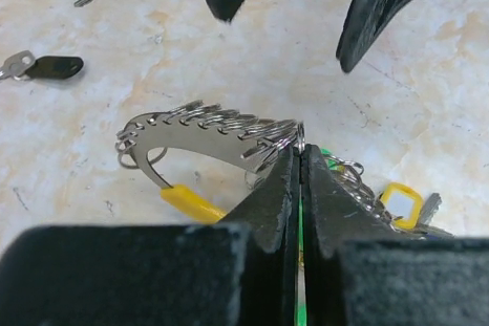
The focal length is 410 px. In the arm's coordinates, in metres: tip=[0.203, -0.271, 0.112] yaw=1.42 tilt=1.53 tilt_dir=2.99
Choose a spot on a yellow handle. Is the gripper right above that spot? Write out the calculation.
Yellow handle: pixel (182, 197)
Going straight down, the gripper lands at: (314, 248)
Offset right in the picture ≈ -0.069 m
Offset up in the picture ≈ 0.018 m
Picture right, in the arm's axes = (cos(yaw), sin(yaw)) = (cos(1.42), sin(1.42)) = (0.150, 0.989)
Picture up, in the arm's axes = (-sin(yaw), cos(yaw)) = (-0.989, 0.150)
Move = offset right × picture right + offset up × picture up = -0.069 × (0.150, 0.989) + 0.018 × (-0.989, 0.150) = (-0.028, -0.066) m
Target = tip + move = (0.203, -0.271) + (-0.028, -0.066) = (0.175, -0.337) m
Distance to move = √((-0.028)² + (-0.066)²) = 0.072 m
Lined up (within 0.02 m)? 0.072 ≥ 0.02, so no
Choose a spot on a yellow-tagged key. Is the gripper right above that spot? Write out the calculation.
Yellow-tagged key: pixel (401, 199)
Going straight down, the gripper lands at: (314, 248)
Offset right in the picture ≈ 0.052 m
Offset up in the picture ≈ 0.029 m
Picture right, in the arm's axes = (cos(yaw), sin(yaw)) = (cos(1.42), sin(1.42)) = (0.150, 0.989)
Picture up, in the arm's axes = (-sin(yaw), cos(yaw)) = (-0.989, 0.150)
Move = offset right × picture right + offset up × picture up = 0.052 × (0.150, 0.989) + 0.029 × (-0.989, 0.150) = (-0.021, 0.056) m
Target = tip + move = (0.203, -0.271) + (-0.021, 0.056) = (0.182, -0.215) m
Distance to move = √((-0.021)² + 0.056²) = 0.060 m
Lined up (within 0.02 m)? 0.060 ≥ 0.02, so no
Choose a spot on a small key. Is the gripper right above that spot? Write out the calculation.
Small key: pixel (18, 63)
Going straight down, the gripper lands at: (314, 248)
Offset right in the picture ≈ -0.219 m
Offset up in the picture ≈ 0.132 m
Picture right, in the arm's axes = (cos(yaw), sin(yaw)) = (cos(1.42), sin(1.42)) = (0.150, 0.989)
Picture up, in the arm's axes = (-sin(yaw), cos(yaw)) = (-0.989, 0.150)
Move = offset right × picture right + offset up × picture up = -0.219 × (0.150, 0.989) + 0.132 × (-0.989, 0.150) = (-0.163, -0.197) m
Target = tip + move = (0.203, -0.271) + (-0.163, -0.197) = (0.040, -0.468) m
Distance to move = √((-0.163)² + (-0.197)²) = 0.256 m
Lined up (within 0.02 m)? 0.256 ≥ 0.02, so no
